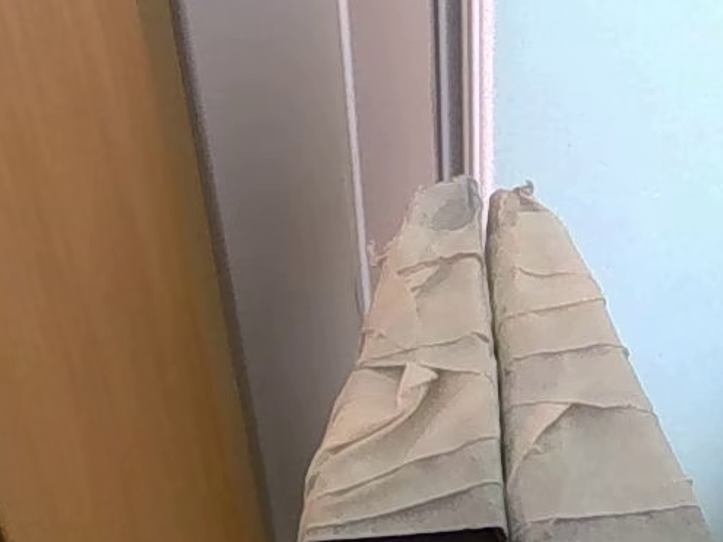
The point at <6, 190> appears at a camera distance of 0.447 metres.
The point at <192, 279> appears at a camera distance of 0.465 metres.
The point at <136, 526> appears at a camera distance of 0.566 metres.
